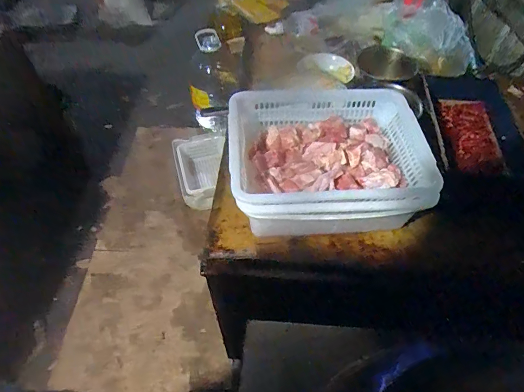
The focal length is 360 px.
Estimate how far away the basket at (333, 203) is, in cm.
66.4
